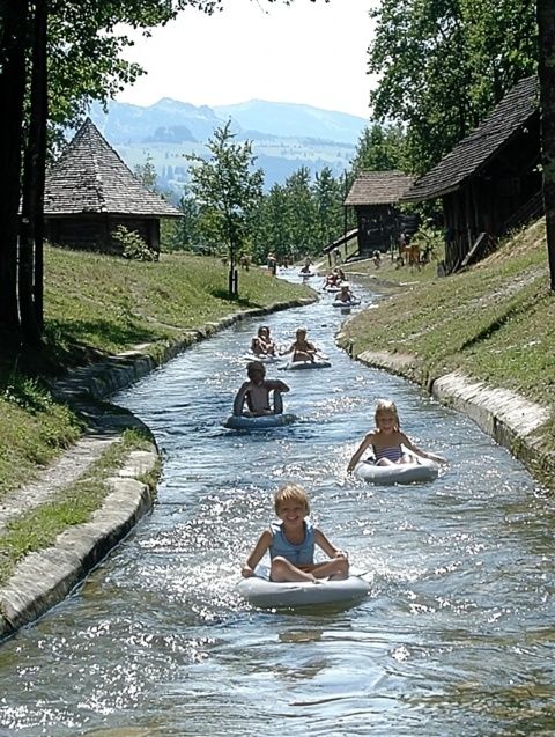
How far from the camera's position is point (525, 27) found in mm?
29016

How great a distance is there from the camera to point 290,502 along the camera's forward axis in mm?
10984

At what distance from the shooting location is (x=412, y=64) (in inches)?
2530

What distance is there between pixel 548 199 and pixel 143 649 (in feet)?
46.4

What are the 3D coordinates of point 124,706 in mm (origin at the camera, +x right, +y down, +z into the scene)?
(-914, 2015, 7977)

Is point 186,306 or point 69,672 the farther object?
point 186,306

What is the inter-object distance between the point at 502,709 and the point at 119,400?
16.7 metres

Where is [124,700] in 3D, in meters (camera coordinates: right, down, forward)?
(-0.93, 2.01, 8.09)

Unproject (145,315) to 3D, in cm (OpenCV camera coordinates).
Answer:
(-383, -154, 3866)

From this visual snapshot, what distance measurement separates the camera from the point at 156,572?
1141cm

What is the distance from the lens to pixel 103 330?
31.3 m

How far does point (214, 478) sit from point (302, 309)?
36.3 meters

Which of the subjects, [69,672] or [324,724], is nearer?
[324,724]

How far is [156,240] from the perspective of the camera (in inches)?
2298

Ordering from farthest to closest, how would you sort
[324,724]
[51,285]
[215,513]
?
[51,285] > [215,513] > [324,724]

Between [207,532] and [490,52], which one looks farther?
[490,52]

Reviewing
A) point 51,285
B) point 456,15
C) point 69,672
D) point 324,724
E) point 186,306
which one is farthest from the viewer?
point 456,15

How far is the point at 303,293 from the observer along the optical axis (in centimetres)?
6022

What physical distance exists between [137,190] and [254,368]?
38072 mm

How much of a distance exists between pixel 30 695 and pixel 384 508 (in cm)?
622

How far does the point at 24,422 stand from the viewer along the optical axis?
1611 centimetres

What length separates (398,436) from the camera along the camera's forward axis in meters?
16.0

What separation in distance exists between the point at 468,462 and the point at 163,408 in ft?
26.0
